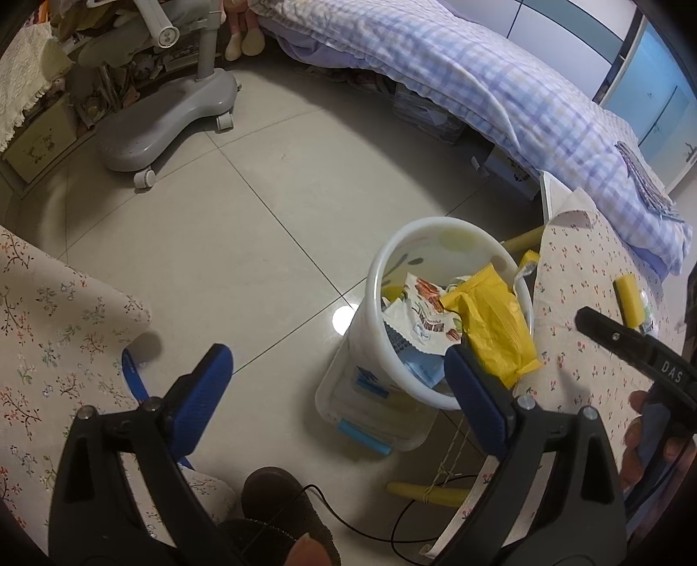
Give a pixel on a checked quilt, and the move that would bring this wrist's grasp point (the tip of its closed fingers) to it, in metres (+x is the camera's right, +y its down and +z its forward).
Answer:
[501,96], offset (0.361, -0.428, 0.282)

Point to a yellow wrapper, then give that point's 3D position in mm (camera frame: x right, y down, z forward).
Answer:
(492,322), at (144, 45, 218)

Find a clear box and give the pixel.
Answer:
(370,414)

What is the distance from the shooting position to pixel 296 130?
761 mm

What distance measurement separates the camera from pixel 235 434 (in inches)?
15.89

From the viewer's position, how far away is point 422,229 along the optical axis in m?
0.253

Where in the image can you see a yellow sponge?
(630, 301)

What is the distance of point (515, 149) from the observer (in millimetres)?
460

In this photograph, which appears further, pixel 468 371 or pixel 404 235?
pixel 404 235

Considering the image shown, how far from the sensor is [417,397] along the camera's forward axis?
188 mm

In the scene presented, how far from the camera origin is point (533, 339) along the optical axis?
22.0cm

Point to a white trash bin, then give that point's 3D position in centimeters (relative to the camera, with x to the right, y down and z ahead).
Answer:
[379,279], at (3.4, 0.4, 21.6)

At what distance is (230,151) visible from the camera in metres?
0.692

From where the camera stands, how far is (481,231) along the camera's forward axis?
0.850ft

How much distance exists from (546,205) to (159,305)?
75.0 cm

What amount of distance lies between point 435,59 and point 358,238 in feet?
1.652

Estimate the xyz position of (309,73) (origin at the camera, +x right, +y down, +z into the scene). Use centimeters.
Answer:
(-12.9, -89.1, 94.0)

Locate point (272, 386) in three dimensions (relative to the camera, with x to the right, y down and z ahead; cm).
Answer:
(-12.0, 20.6, 45.3)

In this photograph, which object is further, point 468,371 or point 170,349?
point 170,349

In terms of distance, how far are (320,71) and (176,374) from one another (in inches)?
47.81

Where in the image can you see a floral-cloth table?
(52, 331)

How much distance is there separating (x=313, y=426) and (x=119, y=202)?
31.19 inches

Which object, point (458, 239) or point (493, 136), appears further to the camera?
point (493, 136)
